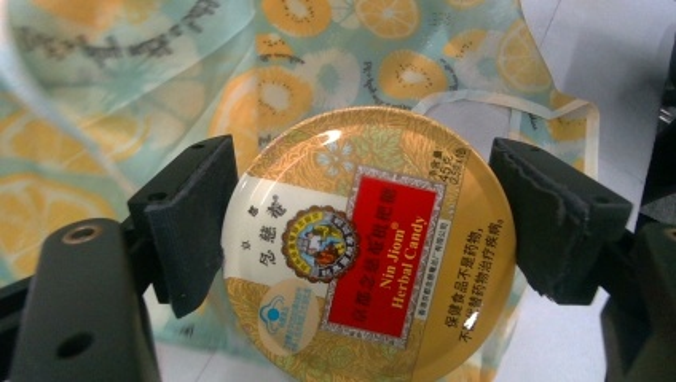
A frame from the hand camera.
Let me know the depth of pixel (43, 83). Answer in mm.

194

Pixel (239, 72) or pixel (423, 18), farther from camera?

pixel (423, 18)

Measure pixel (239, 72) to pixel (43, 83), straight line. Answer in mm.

108

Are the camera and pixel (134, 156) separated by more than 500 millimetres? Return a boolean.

False

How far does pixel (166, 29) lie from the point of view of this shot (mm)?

220

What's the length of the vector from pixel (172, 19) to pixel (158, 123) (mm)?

74

